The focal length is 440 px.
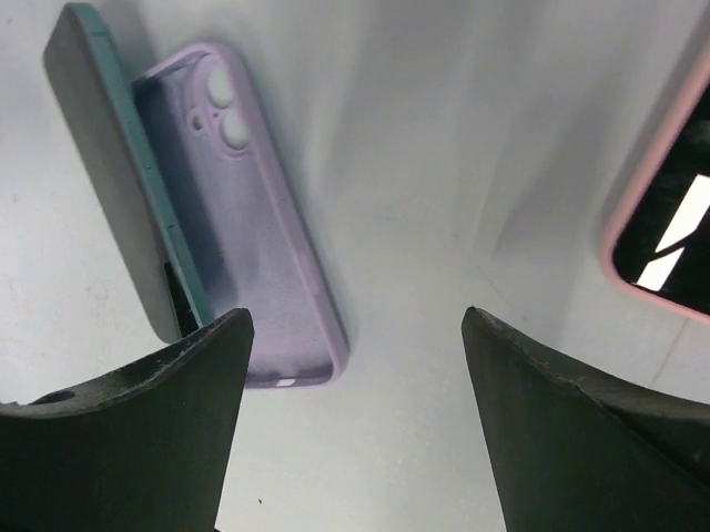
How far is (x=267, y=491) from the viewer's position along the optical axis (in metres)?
0.258

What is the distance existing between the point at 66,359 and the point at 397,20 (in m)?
0.299

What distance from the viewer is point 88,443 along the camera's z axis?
0.062m

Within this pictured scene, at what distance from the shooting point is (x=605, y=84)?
0.419ft

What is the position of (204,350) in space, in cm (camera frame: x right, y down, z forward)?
(-3.8, 2.0, 10.7)

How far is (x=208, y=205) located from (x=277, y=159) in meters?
0.045

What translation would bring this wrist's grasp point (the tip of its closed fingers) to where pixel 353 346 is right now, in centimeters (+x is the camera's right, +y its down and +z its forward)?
(-0.2, 1.8, 4.7)

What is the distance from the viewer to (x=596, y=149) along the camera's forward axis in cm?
13.4

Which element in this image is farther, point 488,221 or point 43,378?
point 43,378

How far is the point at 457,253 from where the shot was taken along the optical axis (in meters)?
0.163

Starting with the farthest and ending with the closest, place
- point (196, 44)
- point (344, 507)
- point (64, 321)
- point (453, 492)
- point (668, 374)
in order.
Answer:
1. point (64, 321)
2. point (344, 507)
3. point (453, 492)
4. point (196, 44)
5. point (668, 374)

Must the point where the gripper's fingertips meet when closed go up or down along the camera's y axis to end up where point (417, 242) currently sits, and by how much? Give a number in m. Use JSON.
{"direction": "up", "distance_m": 0.027}

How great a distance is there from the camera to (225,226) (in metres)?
0.201

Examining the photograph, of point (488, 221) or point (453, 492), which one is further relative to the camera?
point (453, 492)

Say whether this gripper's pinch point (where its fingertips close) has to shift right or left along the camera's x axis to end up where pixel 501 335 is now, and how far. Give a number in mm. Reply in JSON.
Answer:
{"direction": "right", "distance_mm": 38}

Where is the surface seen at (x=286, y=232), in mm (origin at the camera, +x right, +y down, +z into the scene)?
(-32, -16, 188)

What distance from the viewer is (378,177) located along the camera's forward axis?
16.5cm

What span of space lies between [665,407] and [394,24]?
0.135 meters

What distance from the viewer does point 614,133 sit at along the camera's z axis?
13.1 cm

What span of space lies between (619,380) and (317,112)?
13.3 centimetres

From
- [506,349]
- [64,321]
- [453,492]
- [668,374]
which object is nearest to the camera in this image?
[506,349]

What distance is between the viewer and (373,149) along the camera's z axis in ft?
0.531

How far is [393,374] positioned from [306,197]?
0.281ft

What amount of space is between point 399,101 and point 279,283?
95mm

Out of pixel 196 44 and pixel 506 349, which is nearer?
pixel 506 349

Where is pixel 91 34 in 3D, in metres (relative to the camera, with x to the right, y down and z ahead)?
(-0.098, -0.086, 0.157)

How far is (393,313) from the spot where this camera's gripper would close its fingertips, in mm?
37
